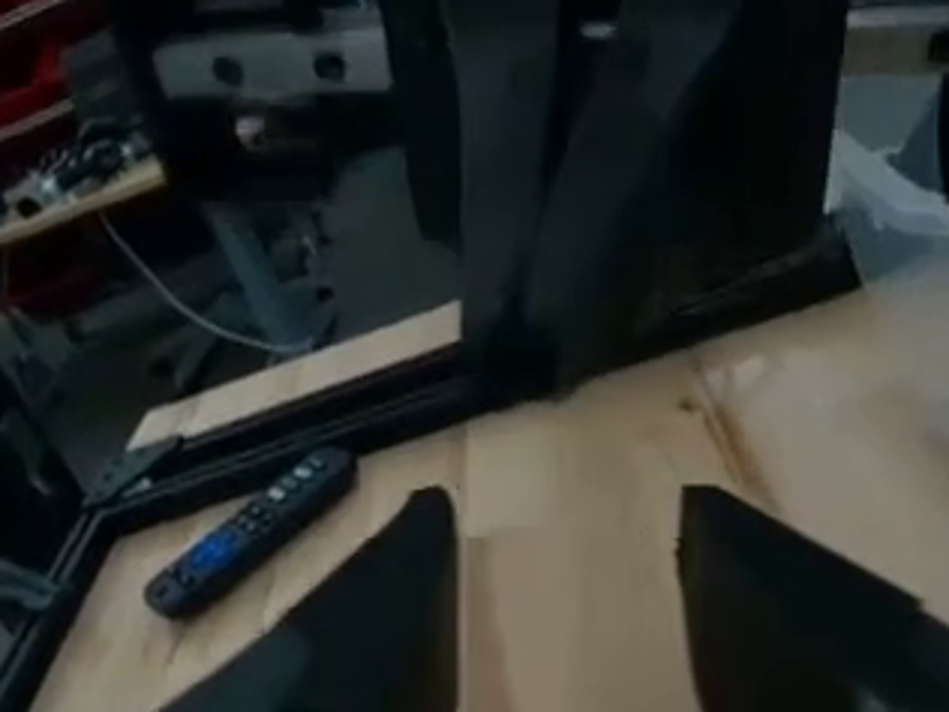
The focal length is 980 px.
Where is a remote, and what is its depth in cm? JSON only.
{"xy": [226, 554], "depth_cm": 53.2}
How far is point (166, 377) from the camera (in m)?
3.260
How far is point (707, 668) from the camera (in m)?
0.094
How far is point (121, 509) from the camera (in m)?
0.631
